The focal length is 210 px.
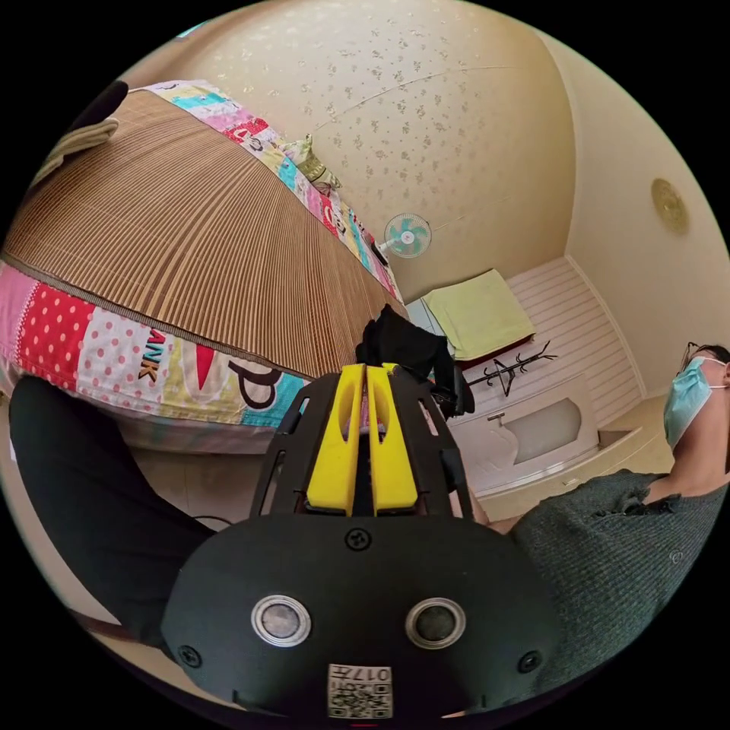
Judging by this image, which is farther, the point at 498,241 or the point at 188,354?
the point at 498,241

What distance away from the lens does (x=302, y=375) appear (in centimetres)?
48.5

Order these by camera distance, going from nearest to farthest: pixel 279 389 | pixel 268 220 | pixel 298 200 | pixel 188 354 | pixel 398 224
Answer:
pixel 188 354
pixel 279 389
pixel 268 220
pixel 298 200
pixel 398 224

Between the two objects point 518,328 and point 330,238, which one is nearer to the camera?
point 330,238

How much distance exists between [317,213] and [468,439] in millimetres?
2743

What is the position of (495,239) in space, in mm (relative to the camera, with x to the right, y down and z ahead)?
(1671, -1730, 2186)

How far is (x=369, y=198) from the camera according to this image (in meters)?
1.62

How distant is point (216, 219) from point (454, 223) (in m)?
2.49

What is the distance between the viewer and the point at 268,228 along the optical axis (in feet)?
1.80

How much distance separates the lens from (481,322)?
2513mm

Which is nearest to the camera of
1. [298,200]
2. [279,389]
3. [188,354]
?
[188,354]

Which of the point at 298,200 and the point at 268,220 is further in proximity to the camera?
the point at 298,200

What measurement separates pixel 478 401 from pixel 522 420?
62.1 centimetres

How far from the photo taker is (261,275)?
0.47 m

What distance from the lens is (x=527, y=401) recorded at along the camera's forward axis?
218.7 cm

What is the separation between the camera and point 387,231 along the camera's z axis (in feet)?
5.89

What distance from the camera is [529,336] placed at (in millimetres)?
2309

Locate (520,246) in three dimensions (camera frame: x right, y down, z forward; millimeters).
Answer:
(2176, -1786, 2267)

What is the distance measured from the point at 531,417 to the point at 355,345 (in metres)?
2.52

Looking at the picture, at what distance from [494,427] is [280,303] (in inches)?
105.98

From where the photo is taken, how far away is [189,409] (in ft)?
0.85

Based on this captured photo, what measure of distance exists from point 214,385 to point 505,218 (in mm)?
3122

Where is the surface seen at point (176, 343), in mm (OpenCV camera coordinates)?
(-288, -44, 245)
